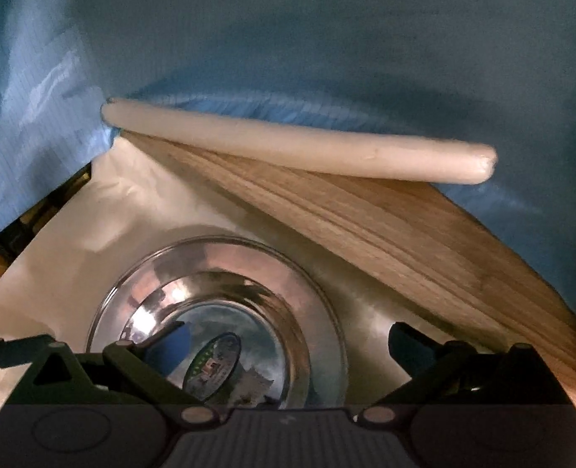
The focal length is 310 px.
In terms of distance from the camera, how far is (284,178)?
0.538ft

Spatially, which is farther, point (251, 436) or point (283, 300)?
point (283, 300)

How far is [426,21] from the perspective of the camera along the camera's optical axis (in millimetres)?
104

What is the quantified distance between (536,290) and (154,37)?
259 millimetres

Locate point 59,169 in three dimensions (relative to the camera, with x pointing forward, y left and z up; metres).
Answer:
(0.205, 0.189, 0.057)

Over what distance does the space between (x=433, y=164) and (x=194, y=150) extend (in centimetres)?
13.7

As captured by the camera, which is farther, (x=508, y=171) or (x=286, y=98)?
(x=286, y=98)

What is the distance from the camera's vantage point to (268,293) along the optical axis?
187 mm

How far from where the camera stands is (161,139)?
7.59 inches

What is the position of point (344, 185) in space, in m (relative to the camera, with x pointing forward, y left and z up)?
(0.158, -0.029, 0.025)

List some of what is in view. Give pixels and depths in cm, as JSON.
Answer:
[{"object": "paper", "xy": [76, 244], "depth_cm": 21.7}]

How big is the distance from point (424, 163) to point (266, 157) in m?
0.081

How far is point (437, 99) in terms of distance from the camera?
132 millimetres

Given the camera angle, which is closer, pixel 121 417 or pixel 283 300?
pixel 121 417

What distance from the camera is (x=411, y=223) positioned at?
0.143 m

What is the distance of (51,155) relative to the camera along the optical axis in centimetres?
19.3

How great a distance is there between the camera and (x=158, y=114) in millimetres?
179

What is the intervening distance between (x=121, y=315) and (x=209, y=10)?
19.8cm
